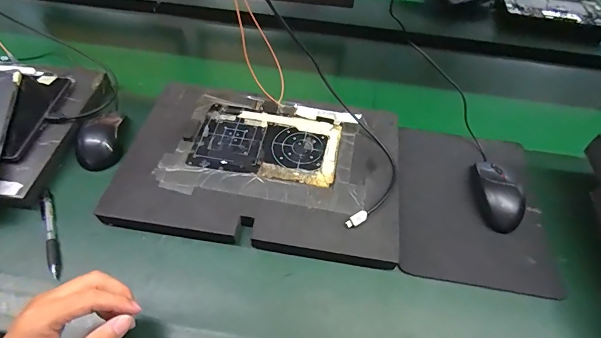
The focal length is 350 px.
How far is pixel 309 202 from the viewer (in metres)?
0.470

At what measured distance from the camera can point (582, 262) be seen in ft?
1.595

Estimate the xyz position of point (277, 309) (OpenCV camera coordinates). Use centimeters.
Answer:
(-2.8, 16.5, 41.7)

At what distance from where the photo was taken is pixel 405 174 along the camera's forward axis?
1.797 feet

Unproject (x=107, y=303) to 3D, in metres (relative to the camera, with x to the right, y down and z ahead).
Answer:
(-0.172, 0.120, 0.315)

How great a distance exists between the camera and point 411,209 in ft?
1.748

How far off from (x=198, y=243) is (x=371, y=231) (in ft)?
0.728

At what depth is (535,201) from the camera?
53.5 centimetres

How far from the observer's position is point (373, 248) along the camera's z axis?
1.448ft

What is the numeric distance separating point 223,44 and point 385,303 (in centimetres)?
70.1

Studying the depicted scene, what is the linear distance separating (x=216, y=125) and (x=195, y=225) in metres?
0.173

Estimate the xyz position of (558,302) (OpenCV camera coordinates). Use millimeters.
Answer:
(321, 167, 441)

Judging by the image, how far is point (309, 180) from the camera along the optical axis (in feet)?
1.618

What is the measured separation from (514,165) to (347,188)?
0.926 ft

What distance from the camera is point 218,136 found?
20.96 inches

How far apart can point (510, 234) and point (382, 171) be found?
19.2 cm

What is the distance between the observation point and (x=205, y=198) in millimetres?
467

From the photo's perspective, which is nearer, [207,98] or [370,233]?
[370,233]

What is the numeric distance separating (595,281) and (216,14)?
860mm

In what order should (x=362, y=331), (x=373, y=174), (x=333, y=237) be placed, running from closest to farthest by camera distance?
1. (x=362, y=331)
2. (x=333, y=237)
3. (x=373, y=174)

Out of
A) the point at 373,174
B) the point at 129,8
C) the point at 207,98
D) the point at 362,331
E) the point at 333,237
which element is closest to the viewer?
the point at 362,331

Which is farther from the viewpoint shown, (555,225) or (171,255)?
(555,225)

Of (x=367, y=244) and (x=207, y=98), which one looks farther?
(x=207, y=98)
